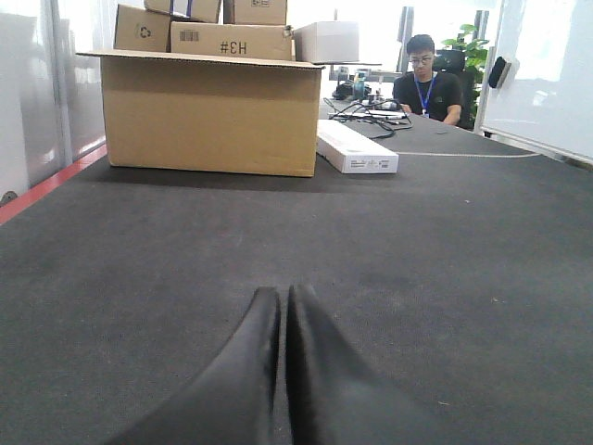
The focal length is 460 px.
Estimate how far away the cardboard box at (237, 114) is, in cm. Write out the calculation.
Actual span: about 44.9 cm
Opposite edges: (103, 107), (317, 119)
Span in the image = sqrt((317 - 103)^2 + (119 - 107)^2) = 214 px
Distance = focal length * actual span / span in the image = 460 * 44.9 / 214 = 96.5 cm
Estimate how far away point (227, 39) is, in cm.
95.9
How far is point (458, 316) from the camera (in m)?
0.493
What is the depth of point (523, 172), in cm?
118.2
